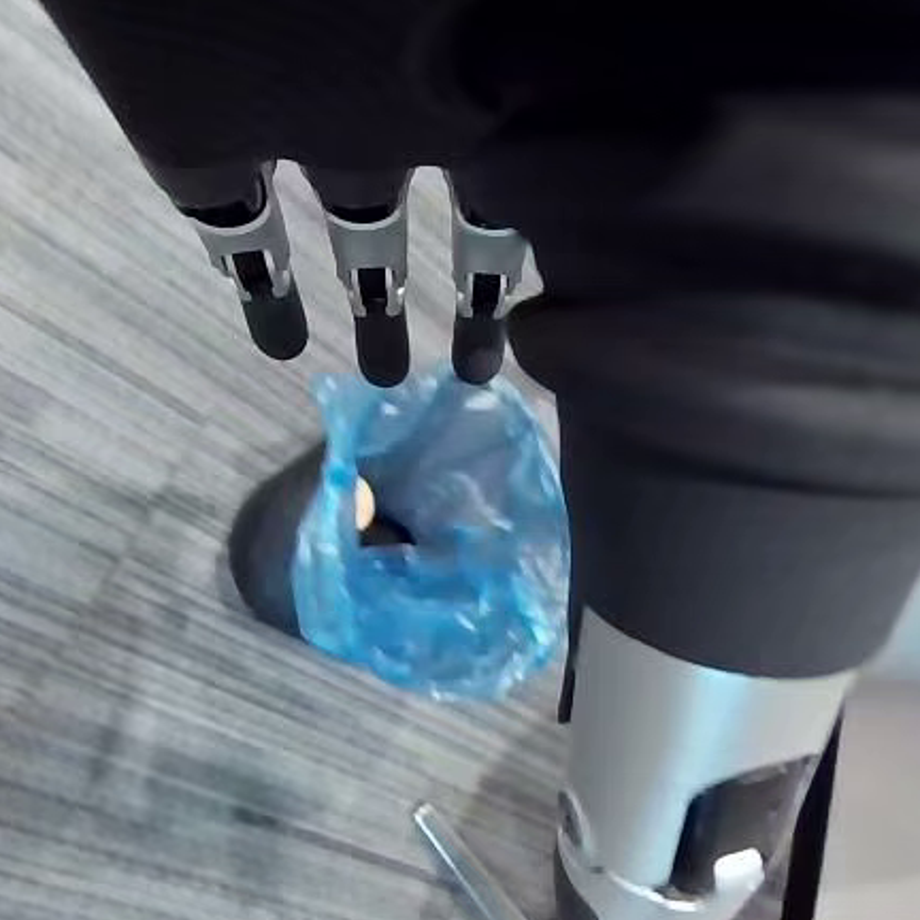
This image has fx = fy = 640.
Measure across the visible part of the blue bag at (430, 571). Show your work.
True size ≈ 22.7 cm
Opposite edges: (430, 375), (430, 693)
Size in pixels = 693 - 375 = 318 px
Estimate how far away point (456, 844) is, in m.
0.692
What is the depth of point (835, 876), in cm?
102.0
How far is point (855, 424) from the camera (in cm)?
5.3
